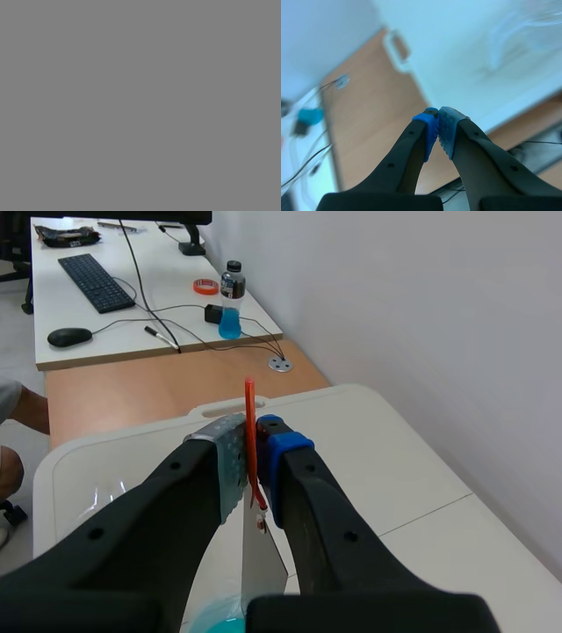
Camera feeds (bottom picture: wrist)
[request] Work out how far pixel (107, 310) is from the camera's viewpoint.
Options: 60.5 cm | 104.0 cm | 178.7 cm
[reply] 104.0 cm
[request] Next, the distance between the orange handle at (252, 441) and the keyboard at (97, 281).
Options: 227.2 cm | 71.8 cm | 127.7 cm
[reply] 127.7 cm
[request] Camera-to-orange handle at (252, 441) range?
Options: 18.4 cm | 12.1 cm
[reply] 12.1 cm
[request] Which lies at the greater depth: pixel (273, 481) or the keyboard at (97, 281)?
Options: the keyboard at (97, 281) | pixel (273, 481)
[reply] the keyboard at (97, 281)
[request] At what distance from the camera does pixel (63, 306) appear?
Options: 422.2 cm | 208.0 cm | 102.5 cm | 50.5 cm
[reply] 102.5 cm
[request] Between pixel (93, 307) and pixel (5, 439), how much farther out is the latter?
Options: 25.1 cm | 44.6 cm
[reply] 44.6 cm
